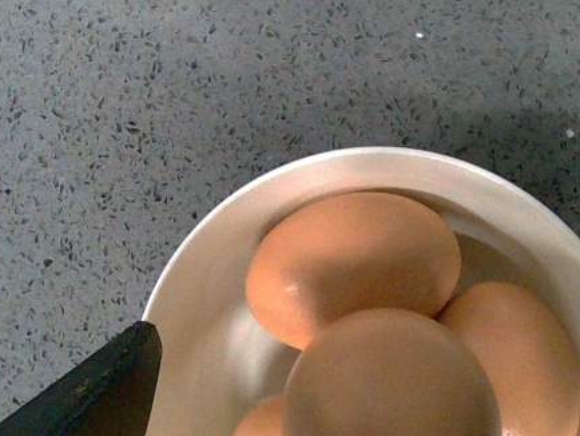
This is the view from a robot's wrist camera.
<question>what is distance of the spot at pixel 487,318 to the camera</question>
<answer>~0.125 m</answer>
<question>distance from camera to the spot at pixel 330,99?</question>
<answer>~0.173 m</answer>
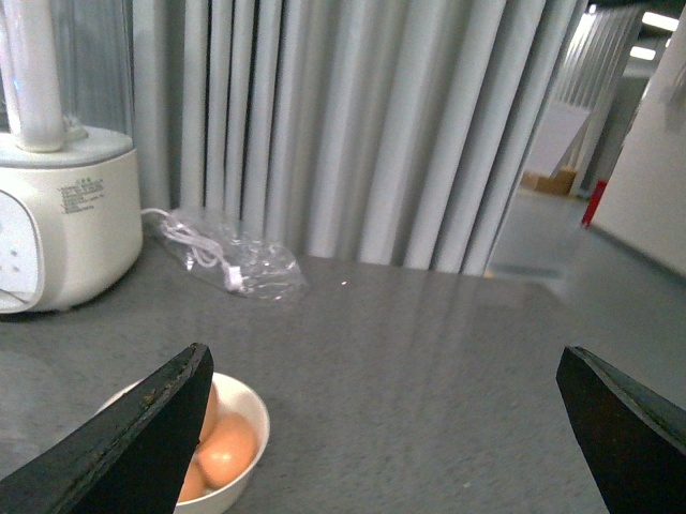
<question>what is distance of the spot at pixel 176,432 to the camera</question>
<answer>~0.083 m</answer>
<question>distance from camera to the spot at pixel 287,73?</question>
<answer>~0.577 m</answer>
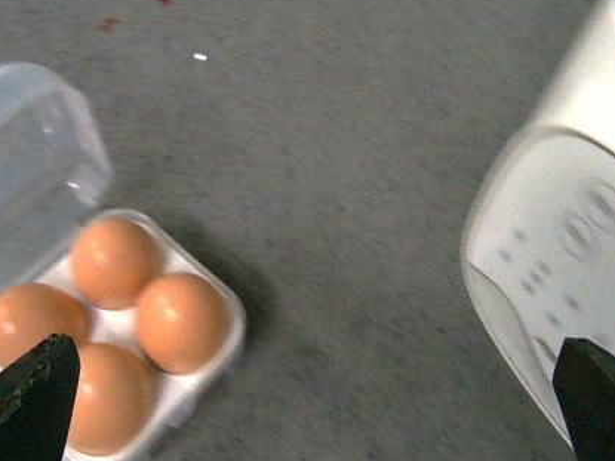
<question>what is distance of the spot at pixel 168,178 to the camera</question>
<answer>~0.336 m</answer>
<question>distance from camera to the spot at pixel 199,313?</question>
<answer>~0.250 m</answer>
